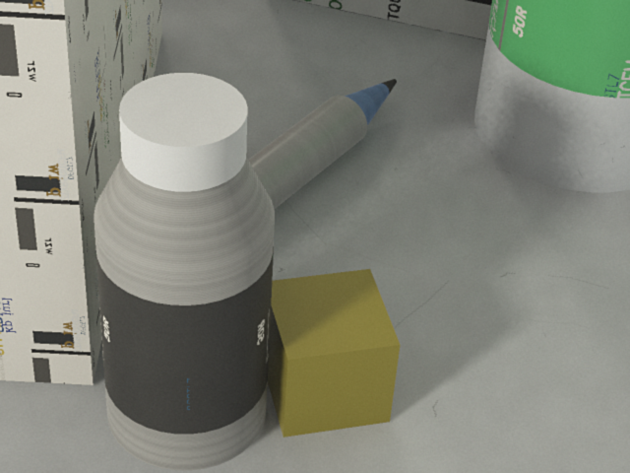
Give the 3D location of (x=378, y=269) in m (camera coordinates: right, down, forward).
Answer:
(0.020, 0.011, 0.436)

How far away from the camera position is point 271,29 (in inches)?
21.32

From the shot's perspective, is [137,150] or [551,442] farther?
[551,442]

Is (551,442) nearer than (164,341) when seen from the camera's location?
No

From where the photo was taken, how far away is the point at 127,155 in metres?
0.317

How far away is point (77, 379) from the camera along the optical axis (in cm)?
38.9

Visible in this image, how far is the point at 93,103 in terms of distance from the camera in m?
0.361

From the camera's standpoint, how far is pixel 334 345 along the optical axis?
1.196ft

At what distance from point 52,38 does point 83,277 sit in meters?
0.075

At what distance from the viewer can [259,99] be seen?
50.4cm

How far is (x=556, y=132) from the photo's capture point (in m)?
0.460

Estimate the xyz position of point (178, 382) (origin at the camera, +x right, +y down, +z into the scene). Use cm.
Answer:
(-3.5, 3.7, 34.6)

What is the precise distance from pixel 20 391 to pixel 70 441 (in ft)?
0.081

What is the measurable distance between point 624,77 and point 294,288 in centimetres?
13.9

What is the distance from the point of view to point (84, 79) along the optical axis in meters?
0.343

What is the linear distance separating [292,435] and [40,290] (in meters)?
0.081

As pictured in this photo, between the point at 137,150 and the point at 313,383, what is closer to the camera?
the point at 137,150
